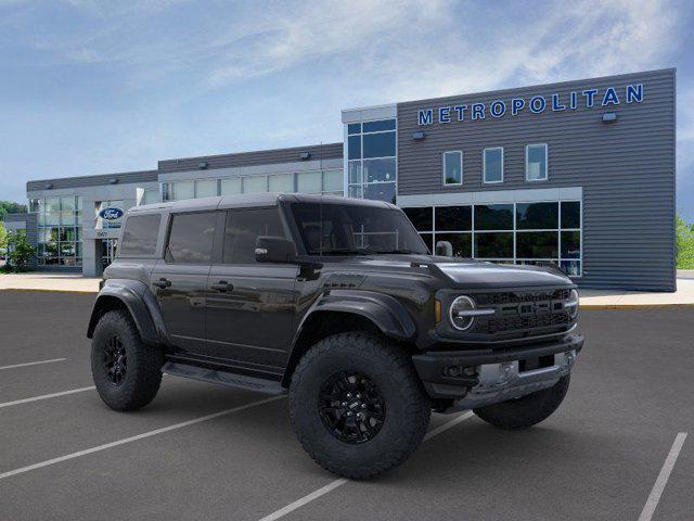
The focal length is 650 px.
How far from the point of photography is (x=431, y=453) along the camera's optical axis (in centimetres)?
507

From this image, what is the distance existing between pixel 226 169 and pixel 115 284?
3039 cm

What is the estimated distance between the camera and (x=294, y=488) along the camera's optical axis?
4281 millimetres

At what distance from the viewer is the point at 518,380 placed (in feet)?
14.5

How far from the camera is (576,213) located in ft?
80.8

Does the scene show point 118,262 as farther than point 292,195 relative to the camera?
Yes

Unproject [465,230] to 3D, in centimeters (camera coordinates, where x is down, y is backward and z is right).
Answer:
(-122, -2667, 486)

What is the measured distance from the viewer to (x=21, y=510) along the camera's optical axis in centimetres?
389

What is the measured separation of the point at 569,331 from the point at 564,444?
0.95 m

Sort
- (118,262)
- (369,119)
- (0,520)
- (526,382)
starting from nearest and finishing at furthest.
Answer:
1. (0,520)
2. (526,382)
3. (118,262)
4. (369,119)

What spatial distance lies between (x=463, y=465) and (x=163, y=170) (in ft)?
119

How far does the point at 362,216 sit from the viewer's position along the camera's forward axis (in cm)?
589

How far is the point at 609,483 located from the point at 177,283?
3.84m

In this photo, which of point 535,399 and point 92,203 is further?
point 92,203

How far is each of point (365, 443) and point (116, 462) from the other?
1878mm

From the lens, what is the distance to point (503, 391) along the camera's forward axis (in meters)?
4.33

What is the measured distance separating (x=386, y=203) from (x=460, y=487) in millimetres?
3003

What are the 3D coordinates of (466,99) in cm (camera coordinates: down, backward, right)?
(-652, -2642, 485)

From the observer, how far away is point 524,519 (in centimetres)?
379

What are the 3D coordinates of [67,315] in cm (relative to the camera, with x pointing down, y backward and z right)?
(138, -1645, -704)

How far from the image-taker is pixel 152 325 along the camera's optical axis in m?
6.04

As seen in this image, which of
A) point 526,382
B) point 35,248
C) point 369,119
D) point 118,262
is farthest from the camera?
point 35,248
